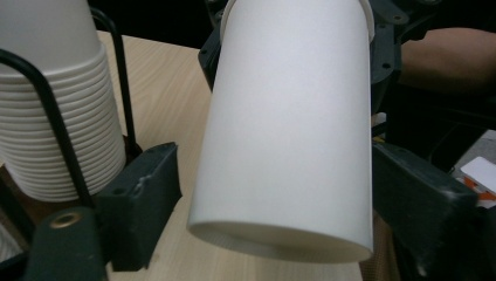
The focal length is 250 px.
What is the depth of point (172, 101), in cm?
33.2
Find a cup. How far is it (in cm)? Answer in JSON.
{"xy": [289, 128], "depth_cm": 6.8}
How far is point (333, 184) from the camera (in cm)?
6.4
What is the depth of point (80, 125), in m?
0.16
